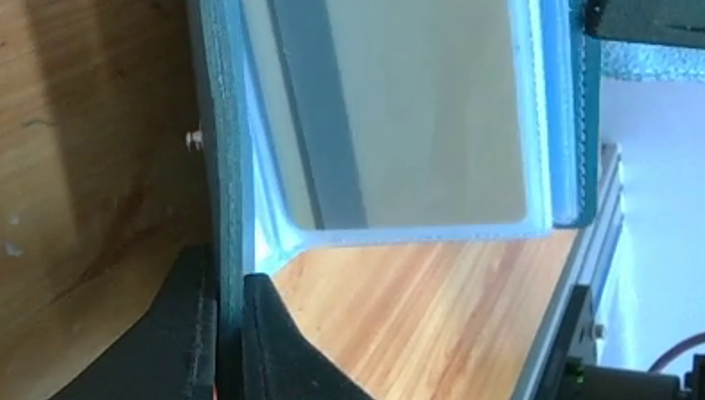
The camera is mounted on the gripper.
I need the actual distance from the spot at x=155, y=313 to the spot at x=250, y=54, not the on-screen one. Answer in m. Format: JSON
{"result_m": 0.064}
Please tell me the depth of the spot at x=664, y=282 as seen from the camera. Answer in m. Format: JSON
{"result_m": 0.771}
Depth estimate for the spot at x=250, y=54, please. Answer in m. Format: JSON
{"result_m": 0.156}
